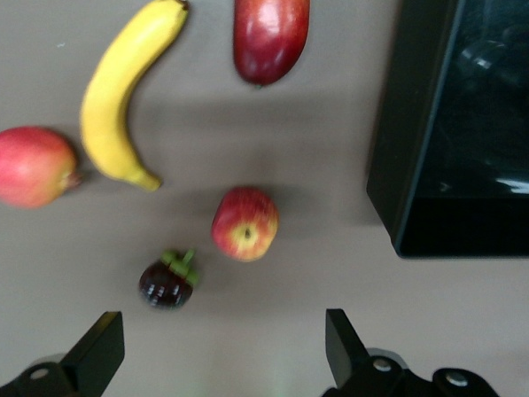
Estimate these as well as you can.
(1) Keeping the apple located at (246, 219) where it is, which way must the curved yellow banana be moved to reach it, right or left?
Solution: right
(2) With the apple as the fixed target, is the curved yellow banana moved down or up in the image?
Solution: down
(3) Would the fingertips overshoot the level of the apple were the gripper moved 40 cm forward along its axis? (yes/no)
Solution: Yes
